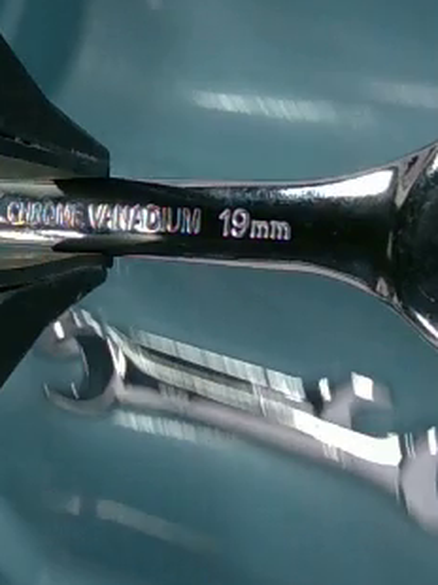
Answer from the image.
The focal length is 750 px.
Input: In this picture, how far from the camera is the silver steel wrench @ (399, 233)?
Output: The camera's distance to the silver steel wrench @ (399, 233) comes out to 11.4 centimetres.
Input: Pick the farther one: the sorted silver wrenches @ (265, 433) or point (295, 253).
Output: Of the sorted silver wrenches @ (265, 433) and point (295, 253), the one farther from the camera is the sorted silver wrenches @ (265, 433).
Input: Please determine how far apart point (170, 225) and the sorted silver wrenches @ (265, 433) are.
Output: The real-world distance between point (170, 225) and the sorted silver wrenches @ (265, 433) is approximately 17.2 centimetres.
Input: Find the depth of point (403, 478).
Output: From the lens, point (403, 478) is about 27.3 centimetres away.
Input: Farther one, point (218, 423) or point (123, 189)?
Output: In this photo, of point (218, 423) and point (123, 189), the more distant one is point (218, 423).
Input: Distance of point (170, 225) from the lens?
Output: Relative to the camera, point (170, 225) sits at a depth of 12.5 centimetres.
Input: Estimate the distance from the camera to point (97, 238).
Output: The camera sees point (97, 238) at a depth of 12.8 centimetres.
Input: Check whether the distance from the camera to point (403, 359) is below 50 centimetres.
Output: Yep
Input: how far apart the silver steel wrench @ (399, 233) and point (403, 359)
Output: The distance separating the silver steel wrench @ (399, 233) and point (403, 359) is roughly 16.9 centimetres.
